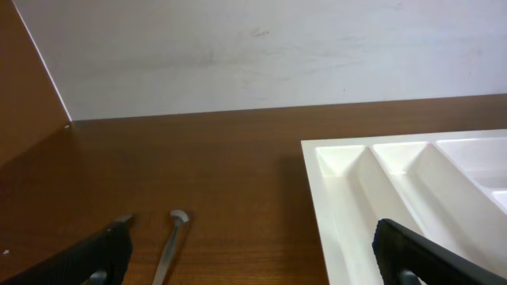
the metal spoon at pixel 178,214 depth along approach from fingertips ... 19 centimetres
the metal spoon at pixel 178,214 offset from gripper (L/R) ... left: 10 centimetres
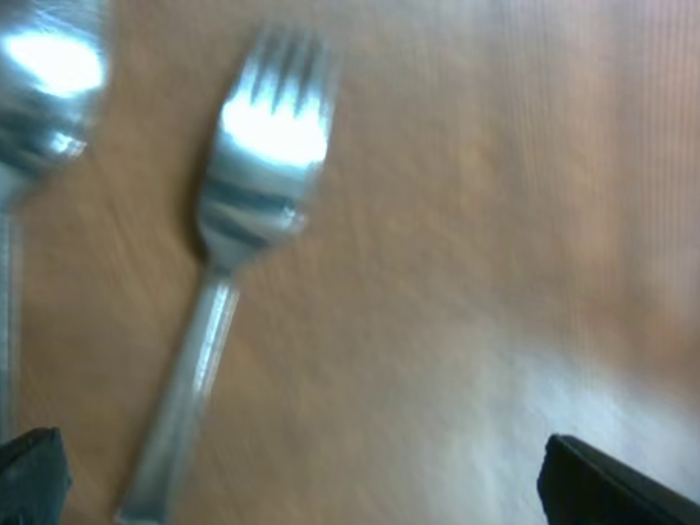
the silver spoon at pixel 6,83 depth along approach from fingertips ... 6 centimetres
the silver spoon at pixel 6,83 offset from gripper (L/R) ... left: 8 centimetres
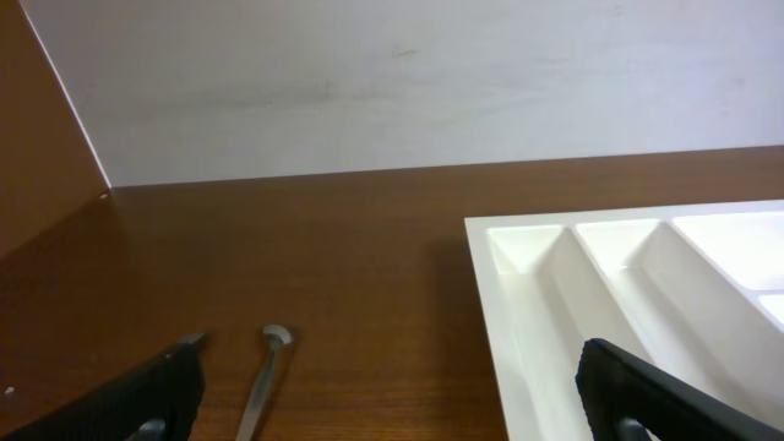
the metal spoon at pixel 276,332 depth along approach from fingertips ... 19 centimetres
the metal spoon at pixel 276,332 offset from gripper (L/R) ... left: 10 centimetres
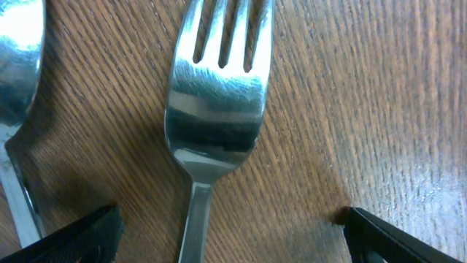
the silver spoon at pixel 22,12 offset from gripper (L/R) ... left: 6 centimetres
